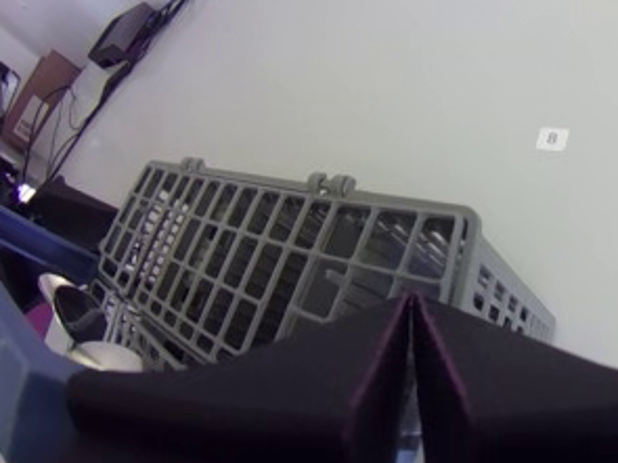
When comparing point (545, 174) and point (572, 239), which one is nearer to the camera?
point (572, 239)

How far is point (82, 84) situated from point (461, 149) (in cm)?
119.3

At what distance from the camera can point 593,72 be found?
234mm

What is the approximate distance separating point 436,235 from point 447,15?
0.296 meters

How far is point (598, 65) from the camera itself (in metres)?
0.233

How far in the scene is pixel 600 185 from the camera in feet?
0.686

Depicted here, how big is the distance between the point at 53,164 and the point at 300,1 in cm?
77.0

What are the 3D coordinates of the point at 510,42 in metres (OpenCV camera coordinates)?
(0.134, -0.129, 0.286)

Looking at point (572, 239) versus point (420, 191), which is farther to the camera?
point (420, 191)

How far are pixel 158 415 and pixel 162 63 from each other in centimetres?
78.9

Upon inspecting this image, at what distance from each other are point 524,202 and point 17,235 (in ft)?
0.927

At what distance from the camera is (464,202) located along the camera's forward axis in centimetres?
26.3

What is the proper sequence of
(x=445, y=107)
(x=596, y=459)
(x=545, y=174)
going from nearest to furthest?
(x=596, y=459) < (x=545, y=174) < (x=445, y=107)

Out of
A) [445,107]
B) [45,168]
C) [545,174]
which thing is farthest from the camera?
[45,168]

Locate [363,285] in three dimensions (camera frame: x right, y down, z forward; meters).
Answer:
(0.013, 0.014, 0.118)

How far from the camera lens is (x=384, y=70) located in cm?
35.8

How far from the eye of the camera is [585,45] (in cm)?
24.5

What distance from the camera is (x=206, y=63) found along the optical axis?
0.605m

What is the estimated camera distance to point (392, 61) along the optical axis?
1.167ft

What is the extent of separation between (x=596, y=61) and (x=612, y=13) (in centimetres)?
4.5

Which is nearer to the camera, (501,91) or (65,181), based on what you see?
(501,91)

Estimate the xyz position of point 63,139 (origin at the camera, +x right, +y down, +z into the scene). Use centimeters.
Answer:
(-59.5, -19.6, 101.6)

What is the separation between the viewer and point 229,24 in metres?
0.625
